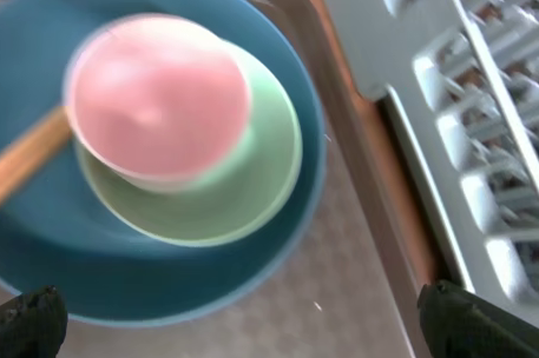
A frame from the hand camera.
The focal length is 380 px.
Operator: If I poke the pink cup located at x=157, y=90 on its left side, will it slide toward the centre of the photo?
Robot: yes
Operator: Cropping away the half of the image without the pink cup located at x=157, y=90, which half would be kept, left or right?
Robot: left
